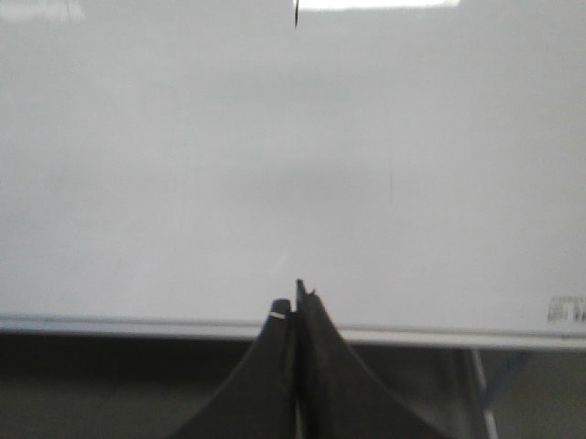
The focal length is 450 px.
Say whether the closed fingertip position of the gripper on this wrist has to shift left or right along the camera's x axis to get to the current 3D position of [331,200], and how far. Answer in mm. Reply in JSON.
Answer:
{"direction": "right", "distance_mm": 36}

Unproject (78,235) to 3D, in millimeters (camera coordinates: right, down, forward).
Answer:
(-210, 26, 450)

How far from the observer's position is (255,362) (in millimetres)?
82

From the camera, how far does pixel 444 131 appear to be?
386mm

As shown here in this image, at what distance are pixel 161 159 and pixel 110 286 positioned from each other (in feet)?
0.493

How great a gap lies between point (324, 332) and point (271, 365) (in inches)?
0.63

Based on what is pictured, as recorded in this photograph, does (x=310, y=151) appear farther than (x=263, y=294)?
No

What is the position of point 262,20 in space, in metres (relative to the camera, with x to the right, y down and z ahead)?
(-0.023, -0.153, 0.367)

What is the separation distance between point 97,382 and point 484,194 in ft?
3.579

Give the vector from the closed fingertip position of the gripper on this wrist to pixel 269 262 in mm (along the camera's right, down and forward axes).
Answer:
(-23, 21, 324)

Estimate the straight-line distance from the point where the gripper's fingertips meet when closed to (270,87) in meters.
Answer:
0.302

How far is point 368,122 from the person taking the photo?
389 millimetres

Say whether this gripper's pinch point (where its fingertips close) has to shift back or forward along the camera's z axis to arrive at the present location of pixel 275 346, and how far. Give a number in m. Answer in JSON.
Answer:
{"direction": "back", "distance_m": 0.029}

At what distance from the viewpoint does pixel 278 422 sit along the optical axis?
65mm

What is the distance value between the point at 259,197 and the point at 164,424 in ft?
2.867

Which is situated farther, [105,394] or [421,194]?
[105,394]

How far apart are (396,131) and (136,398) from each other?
1.013 meters

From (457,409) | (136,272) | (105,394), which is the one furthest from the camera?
(105,394)

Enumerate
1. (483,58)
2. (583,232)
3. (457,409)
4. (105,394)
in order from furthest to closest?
(105,394), (457,409), (583,232), (483,58)

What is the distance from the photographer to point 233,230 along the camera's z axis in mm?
433

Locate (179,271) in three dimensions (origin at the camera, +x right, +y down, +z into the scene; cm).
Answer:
(-11.1, 6.2, 45.3)

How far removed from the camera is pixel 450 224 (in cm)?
41.3

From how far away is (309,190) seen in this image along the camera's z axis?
16.28 inches

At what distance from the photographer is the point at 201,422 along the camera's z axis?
0.065 metres

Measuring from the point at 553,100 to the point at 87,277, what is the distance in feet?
1.511

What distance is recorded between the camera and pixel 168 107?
39.8 cm

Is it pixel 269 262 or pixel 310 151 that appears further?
pixel 269 262
